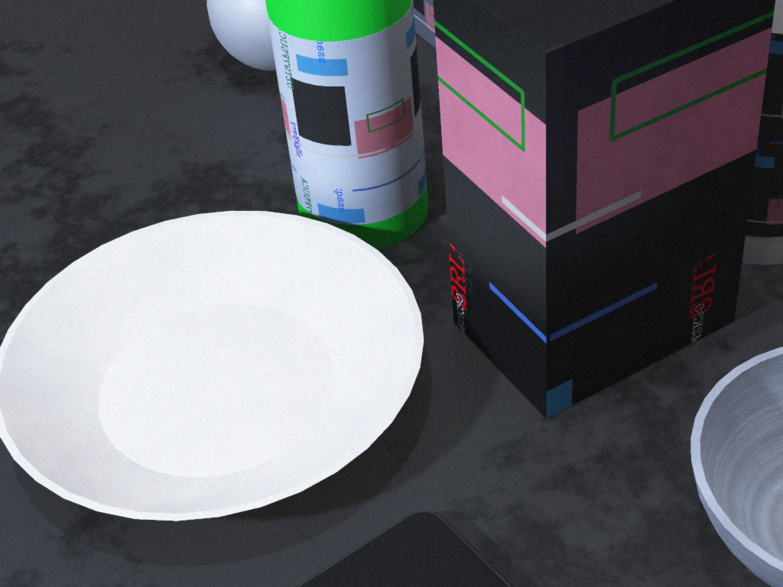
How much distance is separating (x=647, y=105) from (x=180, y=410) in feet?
0.69

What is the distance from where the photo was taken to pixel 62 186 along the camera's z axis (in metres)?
0.64

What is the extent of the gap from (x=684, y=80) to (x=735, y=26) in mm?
23

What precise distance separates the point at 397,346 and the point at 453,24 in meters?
0.13

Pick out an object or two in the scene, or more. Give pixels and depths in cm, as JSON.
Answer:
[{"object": "plate", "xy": [208, 365], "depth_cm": 54.0}]

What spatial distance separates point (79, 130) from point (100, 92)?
0.108 ft

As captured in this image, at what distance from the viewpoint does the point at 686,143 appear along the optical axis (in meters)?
0.46

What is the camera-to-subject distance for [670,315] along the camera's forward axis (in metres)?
0.52

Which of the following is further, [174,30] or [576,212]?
[174,30]

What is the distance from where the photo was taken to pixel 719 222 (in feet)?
1.63

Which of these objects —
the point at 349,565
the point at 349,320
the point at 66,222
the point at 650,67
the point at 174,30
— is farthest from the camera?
the point at 174,30

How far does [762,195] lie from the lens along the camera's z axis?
0.54 m

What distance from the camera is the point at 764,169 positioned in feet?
1.75

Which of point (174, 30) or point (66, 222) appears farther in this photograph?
point (174, 30)

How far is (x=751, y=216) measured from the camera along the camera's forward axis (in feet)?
1.80

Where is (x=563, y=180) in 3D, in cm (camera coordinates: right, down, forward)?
(5.5, -3.6, 43.9)

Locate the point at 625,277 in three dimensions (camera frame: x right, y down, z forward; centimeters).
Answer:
(8.3, -0.6, 48.6)

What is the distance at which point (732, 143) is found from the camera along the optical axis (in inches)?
18.67
